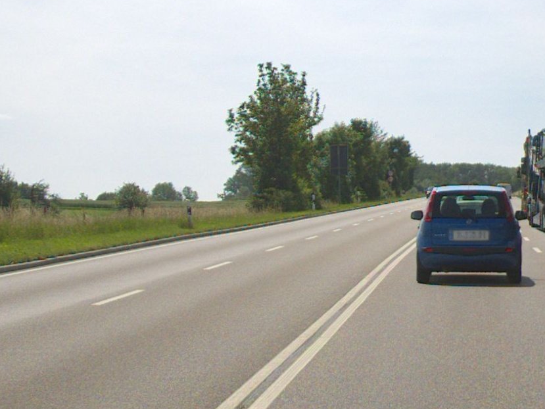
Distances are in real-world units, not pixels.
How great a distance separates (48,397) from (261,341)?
5.86 meters

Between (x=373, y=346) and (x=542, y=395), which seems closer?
(x=542, y=395)

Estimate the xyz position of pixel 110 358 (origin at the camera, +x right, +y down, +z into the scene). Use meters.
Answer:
(-1.43, 1.35, 20.02)

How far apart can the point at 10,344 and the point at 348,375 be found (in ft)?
15.7

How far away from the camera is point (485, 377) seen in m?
18.2

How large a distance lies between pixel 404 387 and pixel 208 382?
1603mm

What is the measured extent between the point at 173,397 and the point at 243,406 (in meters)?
0.89

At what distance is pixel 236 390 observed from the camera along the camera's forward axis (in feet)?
55.1

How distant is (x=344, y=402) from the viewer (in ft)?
52.2

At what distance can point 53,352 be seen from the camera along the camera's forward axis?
20991 millimetres

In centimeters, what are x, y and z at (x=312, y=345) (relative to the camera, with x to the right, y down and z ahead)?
(39, 134, 2166)

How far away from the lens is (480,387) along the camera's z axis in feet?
56.5

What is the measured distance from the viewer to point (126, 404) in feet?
52.1

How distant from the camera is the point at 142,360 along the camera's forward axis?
2003 centimetres

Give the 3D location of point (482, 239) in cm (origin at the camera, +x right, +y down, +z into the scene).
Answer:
(318, 52, 3404)

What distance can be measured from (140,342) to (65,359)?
78.4 inches

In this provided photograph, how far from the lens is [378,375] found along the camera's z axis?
18.2 meters

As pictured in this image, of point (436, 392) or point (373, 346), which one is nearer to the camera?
point (436, 392)

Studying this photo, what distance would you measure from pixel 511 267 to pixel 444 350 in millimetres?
13177

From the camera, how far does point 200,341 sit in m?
22.1
